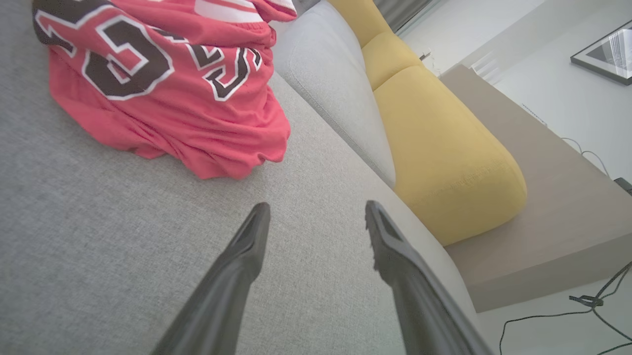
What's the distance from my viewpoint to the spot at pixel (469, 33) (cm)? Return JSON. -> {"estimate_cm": 184.0}
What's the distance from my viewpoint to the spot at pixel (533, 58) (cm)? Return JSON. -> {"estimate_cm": 158.7}
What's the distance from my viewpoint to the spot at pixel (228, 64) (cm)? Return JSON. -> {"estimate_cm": 17.0}
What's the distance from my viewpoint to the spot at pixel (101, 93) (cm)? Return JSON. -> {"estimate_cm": 15.6}
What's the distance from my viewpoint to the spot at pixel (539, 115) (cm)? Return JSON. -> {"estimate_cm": 132.8}
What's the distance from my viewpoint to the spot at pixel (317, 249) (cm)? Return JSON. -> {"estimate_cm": 26.4}
